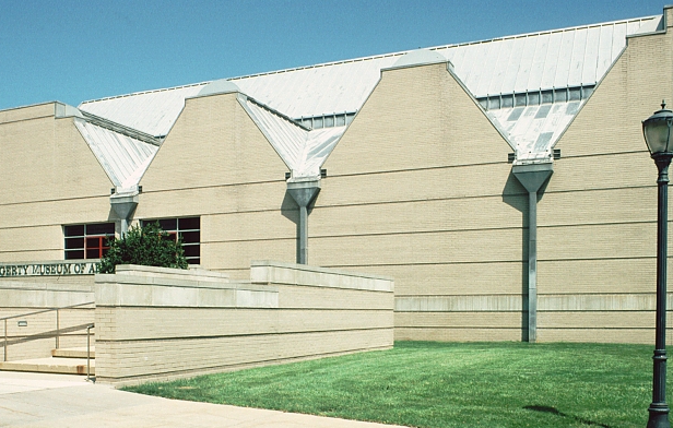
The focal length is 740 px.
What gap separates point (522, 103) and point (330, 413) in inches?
959

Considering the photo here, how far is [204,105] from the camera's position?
31.0 m

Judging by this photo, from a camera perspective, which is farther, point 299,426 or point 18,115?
point 18,115

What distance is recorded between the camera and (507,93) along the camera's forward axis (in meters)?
32.5

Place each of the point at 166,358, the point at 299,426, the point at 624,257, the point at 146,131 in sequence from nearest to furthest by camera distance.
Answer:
the point at 299,426, the point at 166,358, the point at 624,257, the point at 146,131

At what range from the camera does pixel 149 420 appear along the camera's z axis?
32.1 ft

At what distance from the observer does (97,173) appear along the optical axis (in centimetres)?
3253

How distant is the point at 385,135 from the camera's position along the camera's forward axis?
28480 millimetres

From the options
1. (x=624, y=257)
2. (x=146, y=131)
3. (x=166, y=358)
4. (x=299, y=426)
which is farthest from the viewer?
(x=146, y=131)

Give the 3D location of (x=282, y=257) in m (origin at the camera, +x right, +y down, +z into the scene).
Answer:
(-2.18, 1.74, 29.67)

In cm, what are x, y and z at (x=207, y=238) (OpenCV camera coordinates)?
(-541, 103, 3074)

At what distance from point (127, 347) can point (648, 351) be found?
15336 millimetres

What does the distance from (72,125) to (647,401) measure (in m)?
28.1

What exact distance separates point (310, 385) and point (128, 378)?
3337 millimetres

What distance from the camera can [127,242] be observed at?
24.4 m

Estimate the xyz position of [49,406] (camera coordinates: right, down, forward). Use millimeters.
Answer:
(-4197, 2821, 10687)

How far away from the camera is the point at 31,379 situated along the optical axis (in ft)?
46.6

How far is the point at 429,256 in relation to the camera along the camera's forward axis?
27.6m

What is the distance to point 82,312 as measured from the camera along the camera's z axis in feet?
61.9

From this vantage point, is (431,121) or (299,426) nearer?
(299,426)

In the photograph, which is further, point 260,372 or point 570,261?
point 570,261

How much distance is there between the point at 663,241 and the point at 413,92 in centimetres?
1937

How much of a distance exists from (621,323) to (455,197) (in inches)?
284
